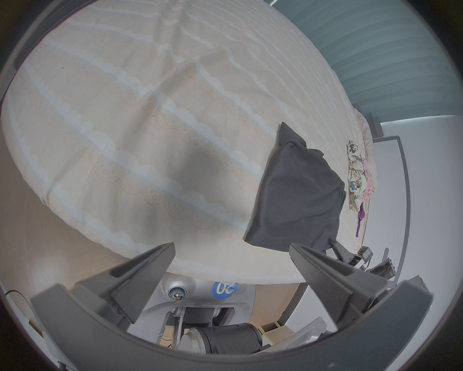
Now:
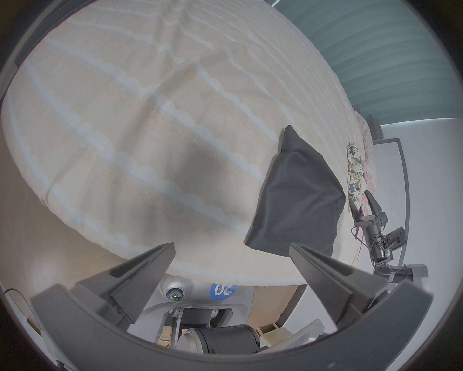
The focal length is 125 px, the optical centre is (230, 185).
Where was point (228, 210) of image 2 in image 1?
[230, 208]
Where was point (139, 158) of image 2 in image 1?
[140, 156]
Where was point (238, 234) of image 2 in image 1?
[240, 231]
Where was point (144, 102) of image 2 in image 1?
[145, 101]
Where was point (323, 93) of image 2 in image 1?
[322, 91]
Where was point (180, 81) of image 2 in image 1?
[181, 79]
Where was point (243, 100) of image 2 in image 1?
[243, 99]
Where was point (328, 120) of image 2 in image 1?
[327, 118]
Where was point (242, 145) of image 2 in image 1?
[243, 143]
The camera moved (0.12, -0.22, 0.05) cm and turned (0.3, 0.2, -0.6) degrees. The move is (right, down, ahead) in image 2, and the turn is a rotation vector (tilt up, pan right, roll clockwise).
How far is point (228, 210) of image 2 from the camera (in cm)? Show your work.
In image 1: (230, 208)
Lens distortion: small
Without the rotation = (230, 208) rotated by (-0.3, -0.2, 0.6) degrees = (229, 209)
Disparity in x = 229 - 228 = 1 px, too small to triangulate
Depth by eye ≈ 15.3 cm
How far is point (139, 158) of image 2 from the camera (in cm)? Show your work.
In image 1: (140, 156)
Lens distortion: too large to triangulate
Depth by eye ≈ 10.7 cm
